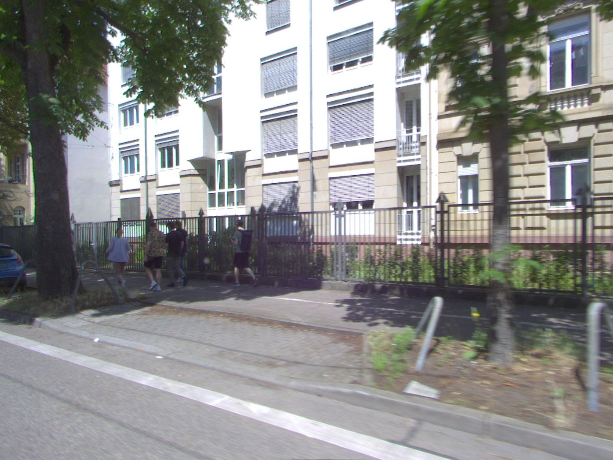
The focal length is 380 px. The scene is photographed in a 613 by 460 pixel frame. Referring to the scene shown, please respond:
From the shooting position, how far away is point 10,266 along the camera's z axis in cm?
1108

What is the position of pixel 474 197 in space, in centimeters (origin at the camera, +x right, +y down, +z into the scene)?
(655, -120, 1441)

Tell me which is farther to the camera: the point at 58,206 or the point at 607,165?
the point at 607,165

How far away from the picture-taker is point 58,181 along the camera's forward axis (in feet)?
28.2

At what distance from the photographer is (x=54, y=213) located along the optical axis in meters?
8.51

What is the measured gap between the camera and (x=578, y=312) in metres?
6.45

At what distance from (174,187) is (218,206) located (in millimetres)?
3156

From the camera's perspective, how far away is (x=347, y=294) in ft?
28.8

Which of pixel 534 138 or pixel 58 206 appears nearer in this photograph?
pixel 534 138

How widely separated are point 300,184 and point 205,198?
684 centimetres

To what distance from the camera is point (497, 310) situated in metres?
6.78

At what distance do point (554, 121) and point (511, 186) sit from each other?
66 cm

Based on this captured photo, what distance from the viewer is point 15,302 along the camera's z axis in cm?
842

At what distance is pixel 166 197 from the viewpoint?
2266cm

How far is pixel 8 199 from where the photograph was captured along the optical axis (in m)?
31.2

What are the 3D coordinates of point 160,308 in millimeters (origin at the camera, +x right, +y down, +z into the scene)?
(-3116, 1616, 8184)

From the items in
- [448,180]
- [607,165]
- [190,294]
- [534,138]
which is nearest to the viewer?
[534,138]

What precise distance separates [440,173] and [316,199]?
5439 mm

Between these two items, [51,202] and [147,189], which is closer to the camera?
[51,202]

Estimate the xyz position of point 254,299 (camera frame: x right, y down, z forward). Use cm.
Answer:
(-116, 150, 843)

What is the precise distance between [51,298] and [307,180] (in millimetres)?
10971

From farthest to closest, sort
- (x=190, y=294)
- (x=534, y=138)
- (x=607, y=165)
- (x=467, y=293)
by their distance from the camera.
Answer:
(x=607, y=165) → (x=190, y=294) → (x=467, y=293) → (x=534, y=138)

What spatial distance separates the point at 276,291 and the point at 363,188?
760 centimetres
